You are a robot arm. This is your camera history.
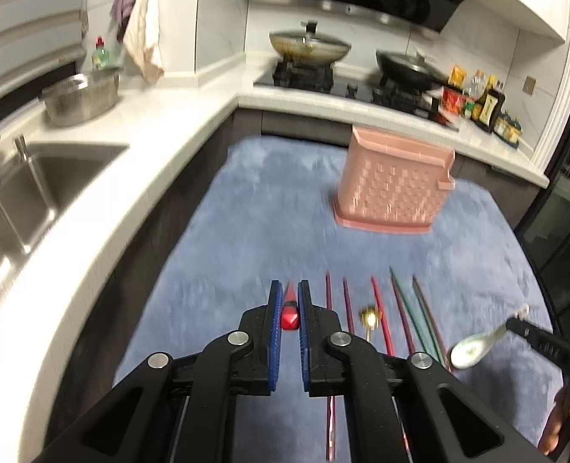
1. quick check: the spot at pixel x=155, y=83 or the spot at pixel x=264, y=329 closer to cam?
The spot at pixel x=264, y=329
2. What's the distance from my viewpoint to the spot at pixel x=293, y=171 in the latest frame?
0.511 meters
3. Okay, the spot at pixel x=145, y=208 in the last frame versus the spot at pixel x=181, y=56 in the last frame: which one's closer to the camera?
The spot at pixel x=145, y=208 in the last frame
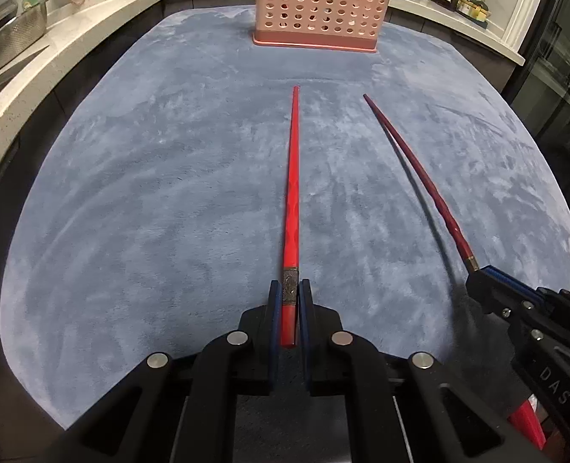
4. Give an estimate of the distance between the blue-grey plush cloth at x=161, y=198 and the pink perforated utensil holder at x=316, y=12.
0.301 meters
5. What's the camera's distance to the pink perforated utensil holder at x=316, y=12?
0.250 meters
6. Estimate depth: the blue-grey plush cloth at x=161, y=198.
0.173 meters
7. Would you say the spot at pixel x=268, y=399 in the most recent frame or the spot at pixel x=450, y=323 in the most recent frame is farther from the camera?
The spot at pixel x=450, y=323 in the most recent frame
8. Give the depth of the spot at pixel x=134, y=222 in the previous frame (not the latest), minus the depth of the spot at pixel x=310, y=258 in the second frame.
0.161 meters
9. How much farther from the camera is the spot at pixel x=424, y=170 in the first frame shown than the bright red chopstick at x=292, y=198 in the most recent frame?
0.159 meters
